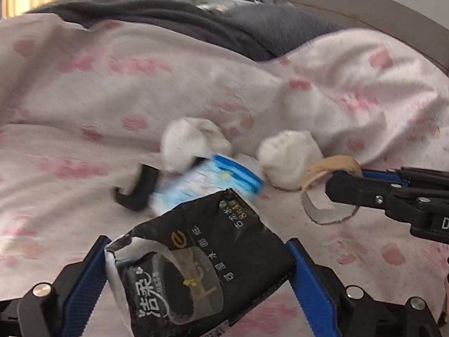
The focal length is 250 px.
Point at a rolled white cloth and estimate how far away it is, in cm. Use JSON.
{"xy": [194, 144], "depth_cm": 22.7}
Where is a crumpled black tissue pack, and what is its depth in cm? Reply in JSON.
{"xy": [200, 283], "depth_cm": 8.9}
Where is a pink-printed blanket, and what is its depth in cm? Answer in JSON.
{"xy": [57, 99], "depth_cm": 25.9}
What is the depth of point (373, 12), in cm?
114.4
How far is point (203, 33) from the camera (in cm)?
34.3
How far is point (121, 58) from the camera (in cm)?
27.5
